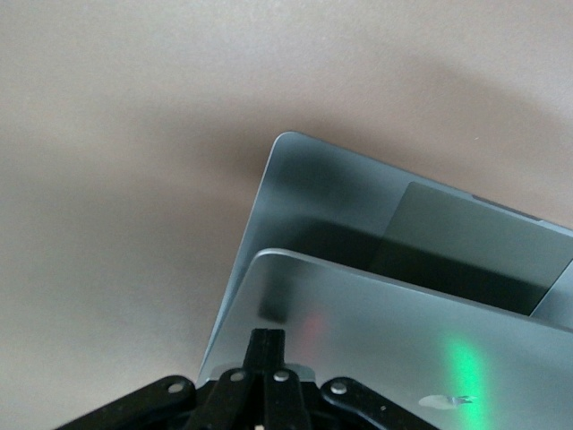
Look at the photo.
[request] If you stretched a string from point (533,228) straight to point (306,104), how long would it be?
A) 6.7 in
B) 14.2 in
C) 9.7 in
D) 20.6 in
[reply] A)
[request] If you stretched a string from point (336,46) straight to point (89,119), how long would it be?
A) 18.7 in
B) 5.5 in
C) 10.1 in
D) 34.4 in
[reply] B)
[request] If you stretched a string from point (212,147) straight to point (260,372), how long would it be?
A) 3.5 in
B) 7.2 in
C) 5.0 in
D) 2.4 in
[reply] C)
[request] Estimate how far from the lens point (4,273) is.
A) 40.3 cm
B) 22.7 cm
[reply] B)
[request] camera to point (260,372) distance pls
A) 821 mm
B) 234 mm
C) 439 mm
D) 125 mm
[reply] D)
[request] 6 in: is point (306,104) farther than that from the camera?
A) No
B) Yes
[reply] B)
